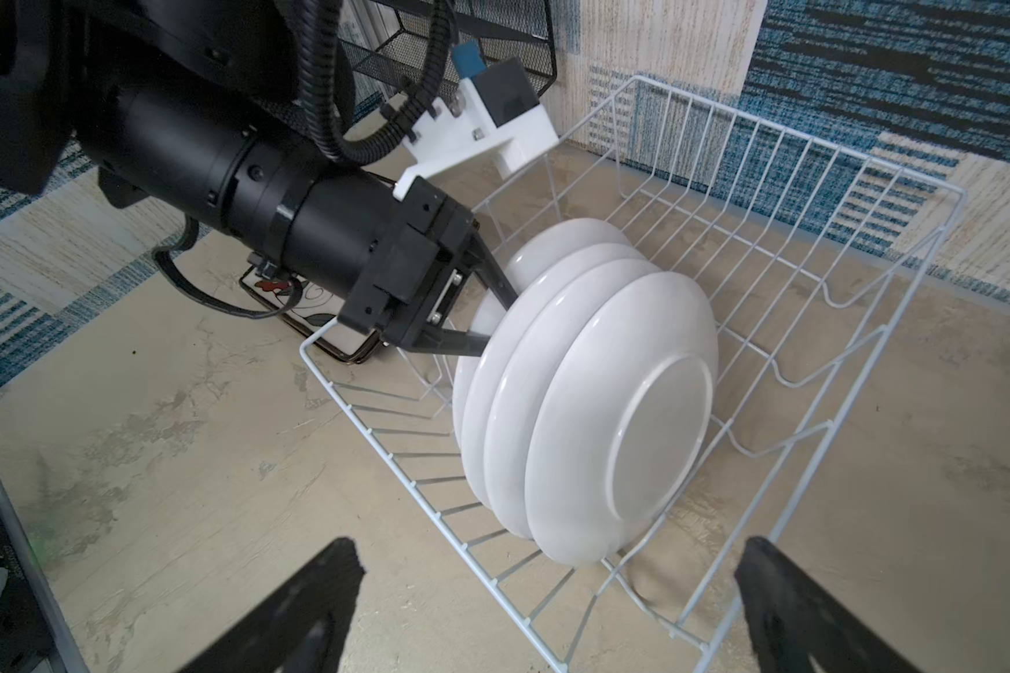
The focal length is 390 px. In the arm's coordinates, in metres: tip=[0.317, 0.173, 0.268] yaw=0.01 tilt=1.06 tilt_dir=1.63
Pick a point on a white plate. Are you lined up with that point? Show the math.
White plate: at (619, 430)
Where the gripper would land, going straight down: (576, 606)
Offset right in the picture ≈ 0.030 m
Offset up in the picture ≈ 0.068 m
Picture right, in the arm's axes = (cos(yaw), sin(yaw)) = (cos(0.01), sin(0.01)) = (1.000, 0.010)
Picture up, in the arm's axes = (-sin(yaw), cos(yaw)) = (-0.010, 1.000)
Move = offset right × picture right + offset up × picture up = 0.030 × (1.000, 0.010) + 0.068 × (-0.010, 1.000) = (0.029, 0.068) m
Target = tip + move = (0.317, 0.173) + (0.029, 0.068) = (0.346, 0.241) m
Length of the move = √(0.029² + 0.068²) = 0.074 m
Lined up (within 0.02 m)? 0.074 ≥ 0.02, so no
